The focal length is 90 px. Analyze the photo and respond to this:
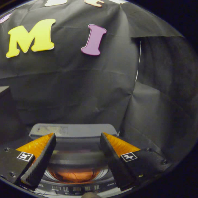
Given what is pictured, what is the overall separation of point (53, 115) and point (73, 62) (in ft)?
1.708

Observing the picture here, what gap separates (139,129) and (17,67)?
102.1 cm

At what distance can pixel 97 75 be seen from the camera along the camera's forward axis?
0.640 meters

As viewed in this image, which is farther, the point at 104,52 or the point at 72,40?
the point at 104,52

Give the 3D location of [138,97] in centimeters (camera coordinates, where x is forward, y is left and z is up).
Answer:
(62.0, -30.5, 1.8)

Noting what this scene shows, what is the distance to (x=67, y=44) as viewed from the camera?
438 millimetres

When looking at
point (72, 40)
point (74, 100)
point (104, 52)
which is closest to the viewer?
point (72, 40)

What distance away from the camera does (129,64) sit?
1.921ft

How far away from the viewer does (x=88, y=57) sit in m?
0.546

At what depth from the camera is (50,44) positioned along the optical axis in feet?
1.257

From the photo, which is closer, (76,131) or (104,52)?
(76,131)

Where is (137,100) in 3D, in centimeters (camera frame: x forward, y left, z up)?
(63.1, -29.5, -1.2)

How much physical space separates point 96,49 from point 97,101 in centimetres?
46.8

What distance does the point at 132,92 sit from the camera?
2.160ft

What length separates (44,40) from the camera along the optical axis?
13.52 inches

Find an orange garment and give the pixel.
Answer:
[75, 175]

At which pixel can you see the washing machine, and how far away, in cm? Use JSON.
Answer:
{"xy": [75, 130], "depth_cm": 28.9}

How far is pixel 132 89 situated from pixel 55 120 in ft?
2.359

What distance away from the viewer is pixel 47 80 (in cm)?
51.2
